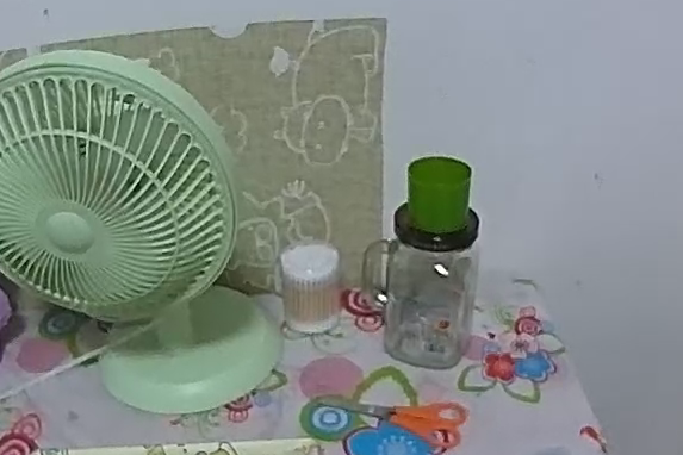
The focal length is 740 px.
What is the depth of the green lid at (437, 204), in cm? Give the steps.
True size ≈ 6.5 cm
Opposite edges: (436, 235), (440, 156)
Apparent size = sqrt((440 - 436)^2 + (235 - 156)^2) = 79 px
Depth = focal length * true size / apparent size = 740 * 6.5 / 79 = 60.9 cm
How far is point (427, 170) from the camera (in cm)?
58.1
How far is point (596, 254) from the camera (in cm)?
79.0
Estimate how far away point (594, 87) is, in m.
0.665
